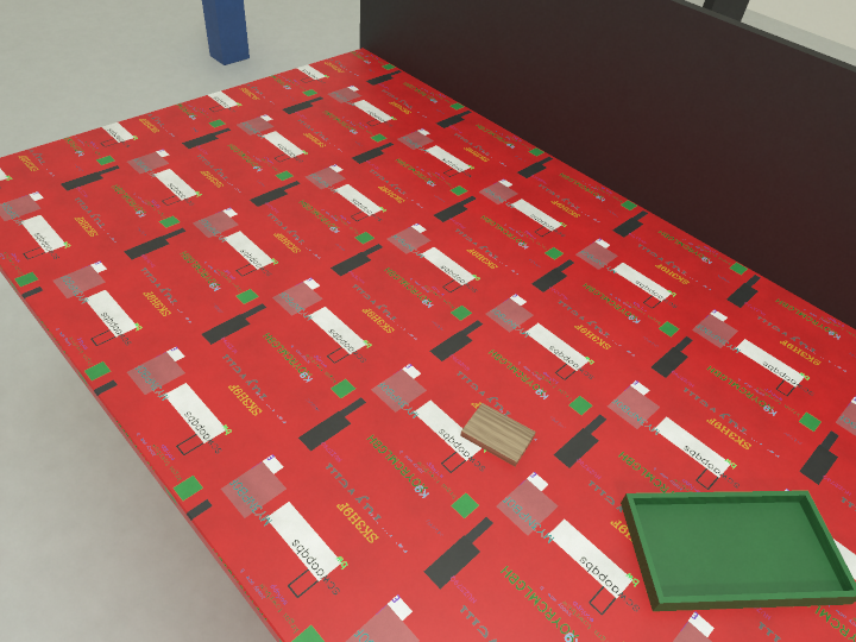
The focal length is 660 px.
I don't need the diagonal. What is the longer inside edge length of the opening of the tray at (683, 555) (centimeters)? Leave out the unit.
20.7
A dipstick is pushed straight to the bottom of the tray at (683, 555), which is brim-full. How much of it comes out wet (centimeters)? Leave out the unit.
1.6
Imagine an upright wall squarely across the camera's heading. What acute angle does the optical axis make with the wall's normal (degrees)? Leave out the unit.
45
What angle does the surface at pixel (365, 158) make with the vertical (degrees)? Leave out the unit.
90
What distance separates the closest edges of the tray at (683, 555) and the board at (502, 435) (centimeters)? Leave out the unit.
12.2
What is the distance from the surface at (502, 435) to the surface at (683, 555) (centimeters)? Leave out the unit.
23.4
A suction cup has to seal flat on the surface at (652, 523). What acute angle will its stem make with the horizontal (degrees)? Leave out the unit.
90
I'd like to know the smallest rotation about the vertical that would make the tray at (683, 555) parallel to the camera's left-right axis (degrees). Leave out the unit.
4
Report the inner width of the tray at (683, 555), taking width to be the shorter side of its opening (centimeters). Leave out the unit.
11.0
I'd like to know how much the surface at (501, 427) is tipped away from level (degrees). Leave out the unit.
0
